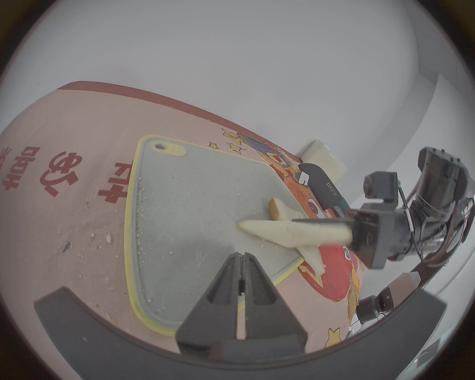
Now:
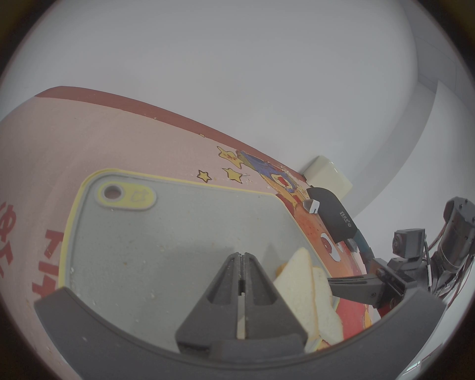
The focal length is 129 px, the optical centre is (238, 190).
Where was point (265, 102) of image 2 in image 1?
[262, 92]
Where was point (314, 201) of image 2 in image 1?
[303, 173]
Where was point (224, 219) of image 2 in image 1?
[228, 169]
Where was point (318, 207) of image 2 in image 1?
[307, 180]
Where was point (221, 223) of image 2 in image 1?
[227, 170]
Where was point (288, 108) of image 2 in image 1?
[283, 96]
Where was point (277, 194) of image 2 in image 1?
[270, 164]
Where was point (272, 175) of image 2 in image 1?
[268, 153]
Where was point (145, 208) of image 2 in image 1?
[180, 155]
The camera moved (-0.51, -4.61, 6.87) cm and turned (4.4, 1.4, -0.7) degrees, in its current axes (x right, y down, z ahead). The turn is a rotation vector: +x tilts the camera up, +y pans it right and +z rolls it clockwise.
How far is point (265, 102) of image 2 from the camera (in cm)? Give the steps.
Same point in image 1: (262, 92)
Lens distortion: too large to triangulate
Depth by eye ≈ 34.5 cm
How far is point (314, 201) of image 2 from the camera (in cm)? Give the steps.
Same point in image 1: (303, 173)
Lens distortion: too large to triangulate
Depth by eye ≈ 28.0 cm
